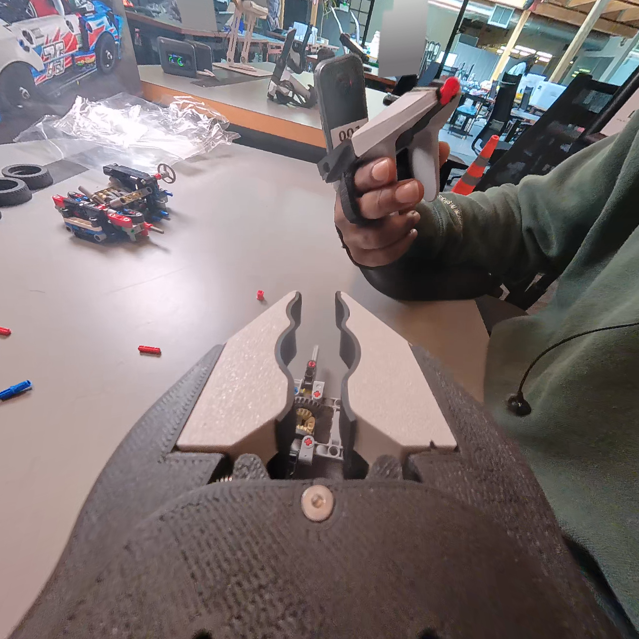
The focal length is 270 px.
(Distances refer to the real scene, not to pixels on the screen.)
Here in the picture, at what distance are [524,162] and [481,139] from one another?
258.8cm

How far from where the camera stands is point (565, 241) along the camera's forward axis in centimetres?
30.3

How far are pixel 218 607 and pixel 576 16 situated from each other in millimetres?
7567

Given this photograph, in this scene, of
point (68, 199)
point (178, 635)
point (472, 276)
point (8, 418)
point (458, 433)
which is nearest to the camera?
point (178, 635)

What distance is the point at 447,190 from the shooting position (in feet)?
7.88

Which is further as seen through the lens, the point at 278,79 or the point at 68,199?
the point at 278,79

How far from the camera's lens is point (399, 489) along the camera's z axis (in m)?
0.05

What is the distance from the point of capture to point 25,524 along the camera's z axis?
135 millimetres

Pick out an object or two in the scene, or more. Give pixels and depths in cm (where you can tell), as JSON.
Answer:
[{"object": "desk", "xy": [224, 242], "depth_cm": 33.3}, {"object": "partly built chassis", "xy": [114, 204], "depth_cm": 28.7}, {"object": "small gear subassembly", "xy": [313, 415], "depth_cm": 19.2}, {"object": "blue pin", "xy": [15, 389], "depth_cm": 17.1}, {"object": "clear plastic bag", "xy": [131, 121]}]

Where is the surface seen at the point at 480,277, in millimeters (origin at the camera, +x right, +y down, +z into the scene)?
(209, -55, 348)

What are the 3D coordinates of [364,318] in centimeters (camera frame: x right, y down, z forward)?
(1.9, 0.0, 11.1)

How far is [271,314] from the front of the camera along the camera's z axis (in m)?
0.11

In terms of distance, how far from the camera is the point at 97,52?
434 mm

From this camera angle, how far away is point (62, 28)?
39.0 centimetres

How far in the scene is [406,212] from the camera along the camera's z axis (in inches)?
9.17

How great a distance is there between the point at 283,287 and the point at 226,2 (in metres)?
5.12

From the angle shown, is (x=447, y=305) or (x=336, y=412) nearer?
(x=336, y=412)

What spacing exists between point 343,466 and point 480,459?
139 millimetres
